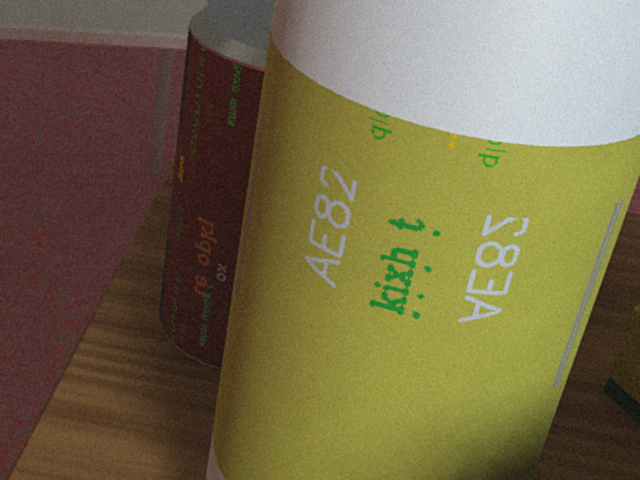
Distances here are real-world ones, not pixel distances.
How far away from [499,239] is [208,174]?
149 millimetres

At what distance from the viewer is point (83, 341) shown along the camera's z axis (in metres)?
0.374

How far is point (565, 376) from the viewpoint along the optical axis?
9.77 inches

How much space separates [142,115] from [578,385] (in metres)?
2.192

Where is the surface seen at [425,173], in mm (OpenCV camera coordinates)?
(20, -13, 199)

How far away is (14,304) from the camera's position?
1.760 metres

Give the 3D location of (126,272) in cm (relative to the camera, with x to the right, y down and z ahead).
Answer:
(-7.8, 1.3, 41.7)

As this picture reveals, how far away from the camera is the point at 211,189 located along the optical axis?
0.335m

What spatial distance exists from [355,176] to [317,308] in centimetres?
3.3

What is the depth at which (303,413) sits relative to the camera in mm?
237

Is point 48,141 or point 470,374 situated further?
point 48,141

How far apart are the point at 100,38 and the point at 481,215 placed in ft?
5.062

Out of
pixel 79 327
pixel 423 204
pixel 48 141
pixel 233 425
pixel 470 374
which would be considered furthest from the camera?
pixel 48 141

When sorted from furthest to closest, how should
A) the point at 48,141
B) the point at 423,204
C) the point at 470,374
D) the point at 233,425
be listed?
1. the point at 48,141
2. the point at 233,425
3. the point at 470,374
4. the point at 423,204

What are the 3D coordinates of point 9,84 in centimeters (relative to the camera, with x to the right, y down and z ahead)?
(-75.8, -38.0, 252.7)

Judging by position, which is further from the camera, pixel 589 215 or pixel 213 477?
pixel 213 477

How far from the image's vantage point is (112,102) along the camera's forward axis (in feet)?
8.315

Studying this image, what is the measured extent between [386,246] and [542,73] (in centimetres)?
4.6

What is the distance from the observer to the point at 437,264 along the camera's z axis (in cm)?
20.8

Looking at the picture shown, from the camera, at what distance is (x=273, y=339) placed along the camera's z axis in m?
0.236

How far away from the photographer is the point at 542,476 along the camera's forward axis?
0.351m

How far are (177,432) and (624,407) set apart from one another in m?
0.169
